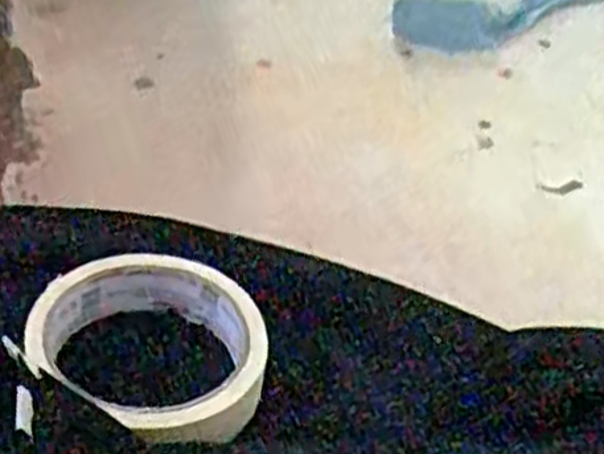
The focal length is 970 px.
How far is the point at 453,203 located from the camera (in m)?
0.514

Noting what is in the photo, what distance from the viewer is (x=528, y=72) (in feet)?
2.030

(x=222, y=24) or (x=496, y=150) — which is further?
(x=222, y=24)

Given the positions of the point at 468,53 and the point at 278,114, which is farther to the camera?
the point at 468,53

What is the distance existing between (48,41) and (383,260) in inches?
9.78

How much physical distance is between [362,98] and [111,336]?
222mm

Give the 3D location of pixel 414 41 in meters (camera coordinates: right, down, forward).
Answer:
(0.065, -0.110, 0.622)

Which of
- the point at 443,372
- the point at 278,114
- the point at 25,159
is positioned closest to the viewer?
the point at 443,372

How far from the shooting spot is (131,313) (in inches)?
16.71

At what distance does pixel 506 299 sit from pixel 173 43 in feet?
0.873

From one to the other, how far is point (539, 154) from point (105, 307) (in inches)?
10.55

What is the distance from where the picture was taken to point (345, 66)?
594mm

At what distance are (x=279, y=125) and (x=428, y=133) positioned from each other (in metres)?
0.084

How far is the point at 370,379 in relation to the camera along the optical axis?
1.254 ft

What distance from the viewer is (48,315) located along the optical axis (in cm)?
38.2

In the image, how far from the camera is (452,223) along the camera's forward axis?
1.649 feet

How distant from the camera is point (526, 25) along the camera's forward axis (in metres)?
0.651

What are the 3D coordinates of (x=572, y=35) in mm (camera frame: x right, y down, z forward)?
(164, -116, 652)

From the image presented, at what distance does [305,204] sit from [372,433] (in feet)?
0.514

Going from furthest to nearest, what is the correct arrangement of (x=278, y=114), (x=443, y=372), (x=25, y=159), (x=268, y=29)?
1. (x=268, y=29)
2. (x=278, y=114)
3. (x=25, y=159)
4. (x=443, y=372)

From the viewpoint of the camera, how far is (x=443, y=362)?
38.8cm

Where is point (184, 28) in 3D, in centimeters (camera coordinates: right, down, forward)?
(-7.3, -12.1, 61.3)
